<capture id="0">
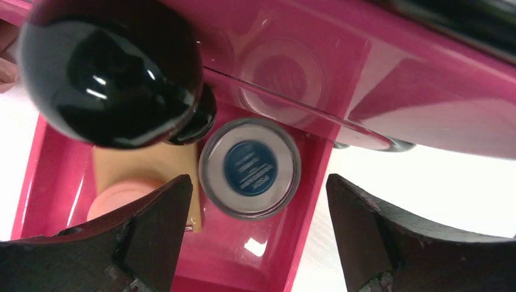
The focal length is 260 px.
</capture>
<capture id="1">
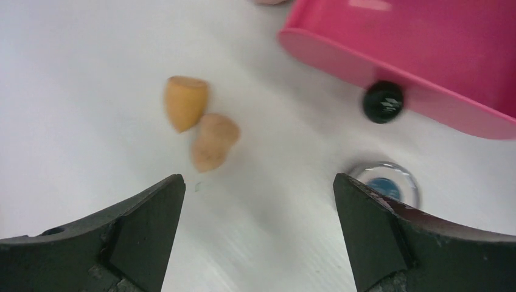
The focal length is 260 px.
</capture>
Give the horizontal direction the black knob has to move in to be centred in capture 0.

right

